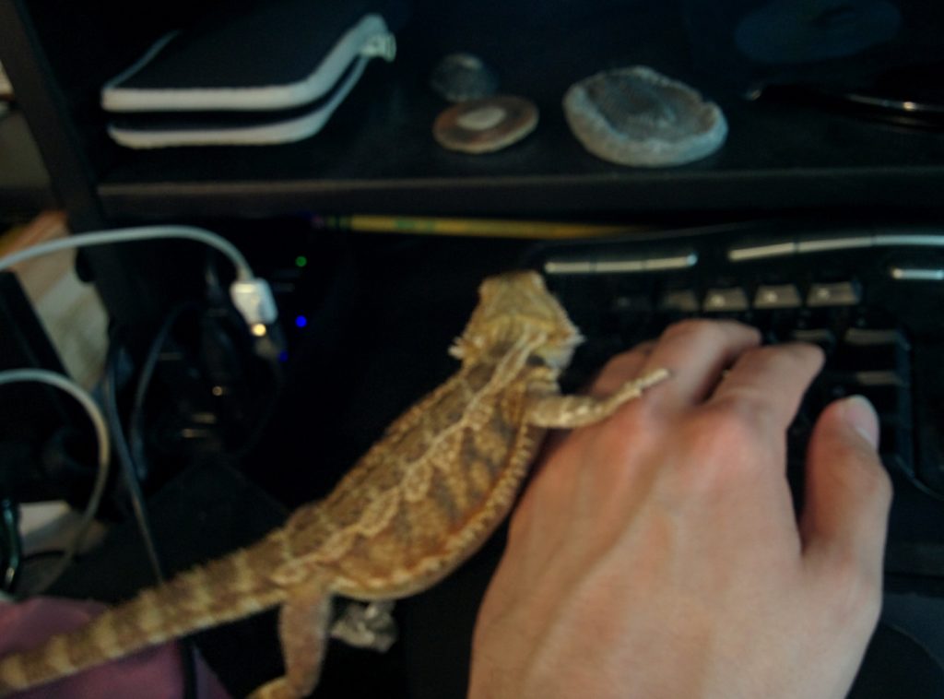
Along the viewing axis, the yellow pencil located at 472,225 lies beyond the surface at 832,516 by 14 centimeters.
The picture puts the surface at 861,11 at a depth of 40 centimeters.
Along the camera's viewing axis, the surface at 590,107 is 37 centimeters out.
From where the picture was taken, the surface at 843,55 is about 38 centimeters away.
Measured point to point, the surface at 843,55 and the yellow pencil located at 472,225 are 17 centimeters apart.
